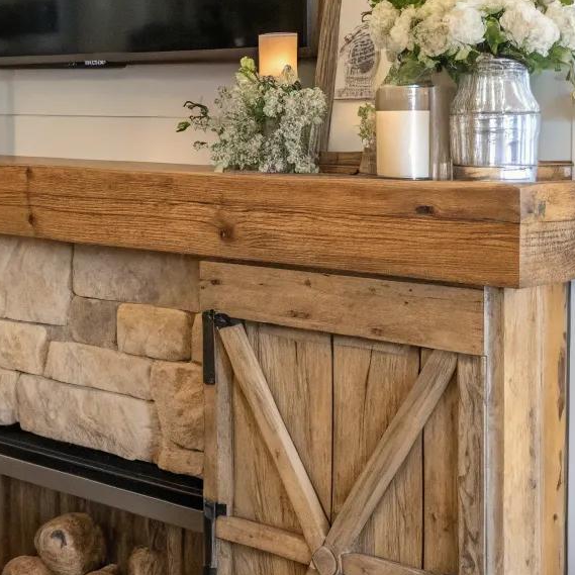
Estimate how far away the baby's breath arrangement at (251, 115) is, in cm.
226.8
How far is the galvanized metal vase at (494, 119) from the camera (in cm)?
198.0
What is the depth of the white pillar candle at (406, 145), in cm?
205.9
